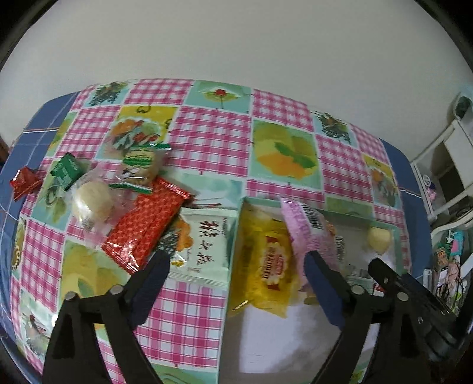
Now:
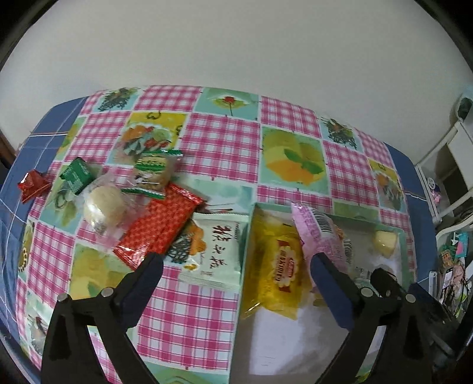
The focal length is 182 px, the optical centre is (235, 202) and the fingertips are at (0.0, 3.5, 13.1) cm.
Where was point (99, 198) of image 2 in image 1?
[87, 194]
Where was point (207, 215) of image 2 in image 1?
[195, 210]
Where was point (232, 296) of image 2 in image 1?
[220, 293]
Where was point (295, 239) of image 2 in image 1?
[284, 235]
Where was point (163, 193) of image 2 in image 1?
[150, 187]
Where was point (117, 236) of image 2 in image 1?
[105, 232]
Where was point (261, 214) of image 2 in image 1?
[250, 208]
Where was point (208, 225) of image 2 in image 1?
[195, 220]
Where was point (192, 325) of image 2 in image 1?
[181, 323]
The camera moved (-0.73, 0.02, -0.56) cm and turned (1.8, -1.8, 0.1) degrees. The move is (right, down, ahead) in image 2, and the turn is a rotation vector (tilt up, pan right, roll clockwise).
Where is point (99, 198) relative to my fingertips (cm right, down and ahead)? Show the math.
In image 1: (87, 194)
Lens distortion: too large to triangulate
Estimated depth ≈ 17.0 cm
Right of the camera ≈ -16.0 cm
Down from the camera ≈ -0.5 cm
Offset = (right, down, depth) − fingertips = (-16.0, -0.5, 17.0) − (0.0, 3.5, 13.1) = (-16.0, -4.0, 3.9) cm
If I closed now, would that point be between the fingertips? no
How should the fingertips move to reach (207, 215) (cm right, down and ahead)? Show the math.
In image 1: (195, 210)
Lens distortion: small
Corrected for the turn = (195, 210) rotated by (-1.8, 1.8, -0.1) degrees = (201, 216)
Shift in x = 201 − 207 = -6 px, too small to triangulate
Estimated depth ≈ 22.0 cm
Right of the camera = (x − centre x) × depth ÷ focal length = (207 − 235) × 22.0 ÷ 182 = -3.4 cm
Down from the camera = (y − centre y) × depth ÷ focal length = (215 − 202) × 22.0 ÷ 182 = 1.6 cm
Offset = (right, down, depth) − fingertips = (-3.4, 1.6, 22.0) − (0.0, 3.5, 13.1) = (-3.4, -1.9, 8.9) cm
If I closed now, would that point be between the fingertips? no
